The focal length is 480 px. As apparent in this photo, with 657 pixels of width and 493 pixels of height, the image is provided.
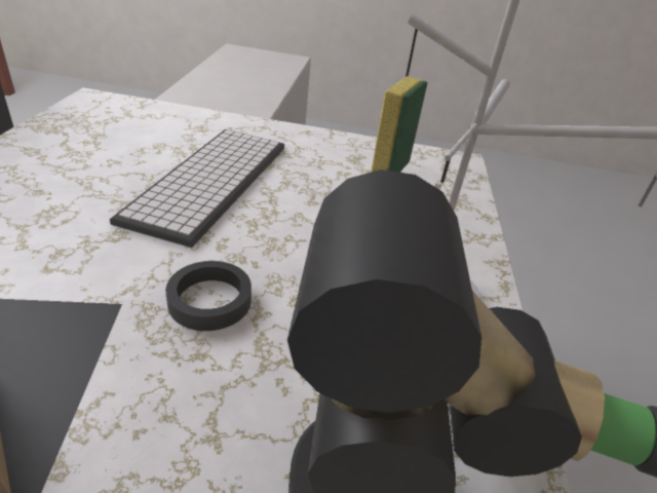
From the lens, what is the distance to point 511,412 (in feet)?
1.185

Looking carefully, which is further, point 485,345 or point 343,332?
point 485,345

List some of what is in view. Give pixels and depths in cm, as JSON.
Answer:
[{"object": "sponge", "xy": [398, 124], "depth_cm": 48.4}, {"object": "keyboard", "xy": [199, 189], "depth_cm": 78.1}]

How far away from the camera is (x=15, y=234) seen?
669mm

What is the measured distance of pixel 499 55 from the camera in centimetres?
45.9

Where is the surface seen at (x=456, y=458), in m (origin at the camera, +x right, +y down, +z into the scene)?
(0.126, 0.208, 0.470)

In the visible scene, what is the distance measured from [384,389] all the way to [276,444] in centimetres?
24.1

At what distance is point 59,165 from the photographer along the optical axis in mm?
823

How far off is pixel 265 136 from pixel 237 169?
0.618 ft

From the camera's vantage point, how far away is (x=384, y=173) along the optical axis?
0.301m

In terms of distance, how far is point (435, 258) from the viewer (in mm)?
242

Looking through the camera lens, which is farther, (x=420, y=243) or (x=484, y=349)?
(x=484, y=349)

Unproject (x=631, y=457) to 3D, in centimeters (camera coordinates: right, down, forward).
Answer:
(25.0, 17.4, 39.0)

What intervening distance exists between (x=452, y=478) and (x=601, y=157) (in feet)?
8.775

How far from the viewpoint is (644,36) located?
216.5 centimetres

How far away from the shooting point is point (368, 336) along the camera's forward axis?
241 mm

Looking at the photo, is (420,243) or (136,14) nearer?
(420,243)

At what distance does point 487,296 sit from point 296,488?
0.391 m
